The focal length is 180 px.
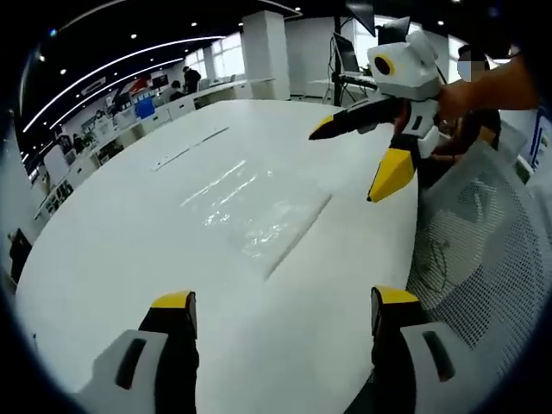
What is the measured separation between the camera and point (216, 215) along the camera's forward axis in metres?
0.267

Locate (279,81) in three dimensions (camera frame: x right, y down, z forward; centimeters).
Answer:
(-1.7, -299.0, 359.2)

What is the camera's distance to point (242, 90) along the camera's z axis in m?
2.665

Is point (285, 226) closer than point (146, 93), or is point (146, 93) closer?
point (285, 226)

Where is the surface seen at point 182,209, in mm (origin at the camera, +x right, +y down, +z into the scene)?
(-170, 3, 283)

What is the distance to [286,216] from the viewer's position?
25.4 centimetres

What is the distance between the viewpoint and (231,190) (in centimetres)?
30.9

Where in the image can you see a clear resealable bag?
(259, 211)

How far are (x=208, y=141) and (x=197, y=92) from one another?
9.641 feet

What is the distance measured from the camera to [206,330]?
145mm

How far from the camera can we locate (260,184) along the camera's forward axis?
315mm

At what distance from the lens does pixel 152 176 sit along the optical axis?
1.274ft

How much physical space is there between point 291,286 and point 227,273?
0.075 meters

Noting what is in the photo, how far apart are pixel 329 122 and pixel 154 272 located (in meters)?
0.315

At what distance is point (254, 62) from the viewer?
3524mm

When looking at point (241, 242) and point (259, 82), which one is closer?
point (241, 242)

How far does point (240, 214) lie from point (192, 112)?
1065 mm

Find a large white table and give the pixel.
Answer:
(112, 250)

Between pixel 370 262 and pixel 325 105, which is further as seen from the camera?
pixel 325 105
